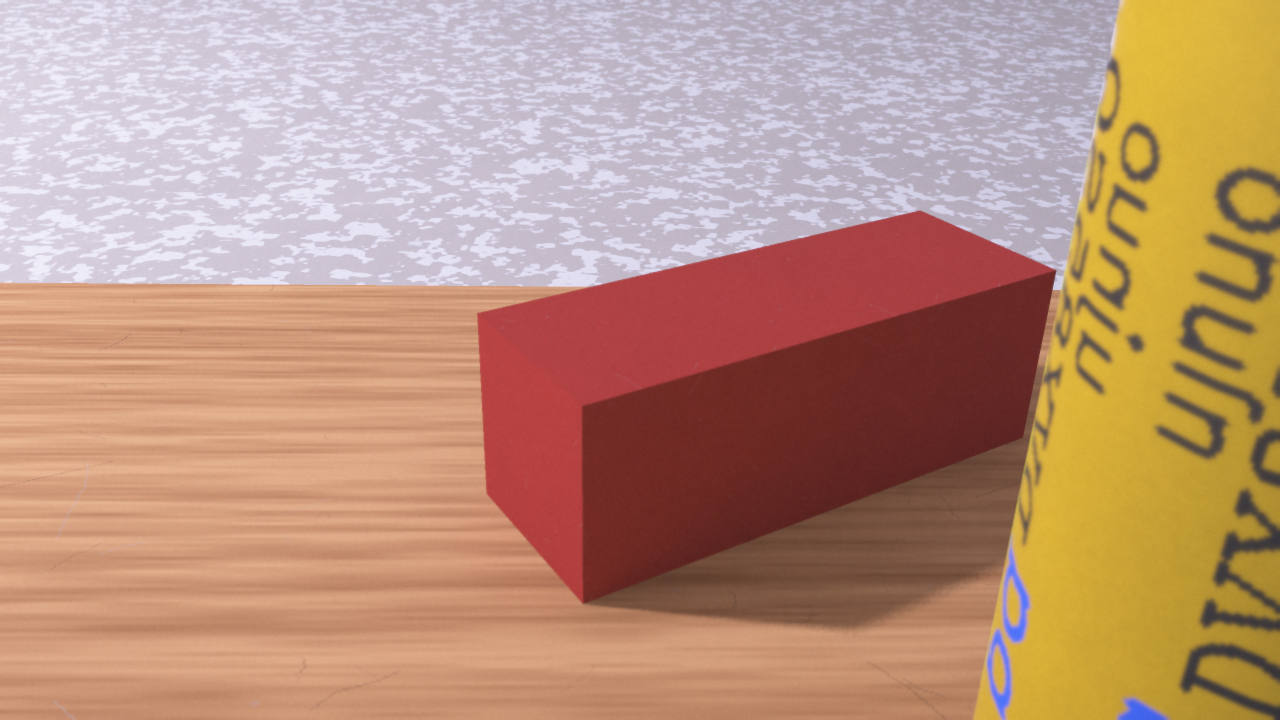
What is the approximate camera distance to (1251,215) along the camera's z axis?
0.279 feet

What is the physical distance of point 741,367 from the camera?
185mm

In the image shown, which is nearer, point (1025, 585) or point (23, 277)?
point (1025, 585)

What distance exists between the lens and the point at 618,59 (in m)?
0.513

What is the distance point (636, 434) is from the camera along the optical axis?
7.03 inches

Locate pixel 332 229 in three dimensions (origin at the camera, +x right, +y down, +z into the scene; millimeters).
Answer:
(-87, -37, 329)

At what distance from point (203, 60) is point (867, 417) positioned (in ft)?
1.292

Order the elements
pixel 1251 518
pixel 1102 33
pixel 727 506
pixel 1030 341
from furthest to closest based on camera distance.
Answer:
1. pixel 1102 33
2. pixel 1030 341
3. pixel 727 506
4. pixel 1251 518

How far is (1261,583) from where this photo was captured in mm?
93

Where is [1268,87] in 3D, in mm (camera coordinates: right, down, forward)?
(44, -19, 82)

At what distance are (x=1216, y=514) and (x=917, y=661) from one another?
0.295ft

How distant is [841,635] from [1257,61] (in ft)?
0.392

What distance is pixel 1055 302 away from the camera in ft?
0.965

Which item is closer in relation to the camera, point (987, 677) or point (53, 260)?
point (987, 677)

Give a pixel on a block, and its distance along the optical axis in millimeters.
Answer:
(751,391), 188 millimeters

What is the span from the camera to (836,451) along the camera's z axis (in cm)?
20.6

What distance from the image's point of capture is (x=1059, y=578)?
0.365 ft

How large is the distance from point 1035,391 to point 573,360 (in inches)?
4.68
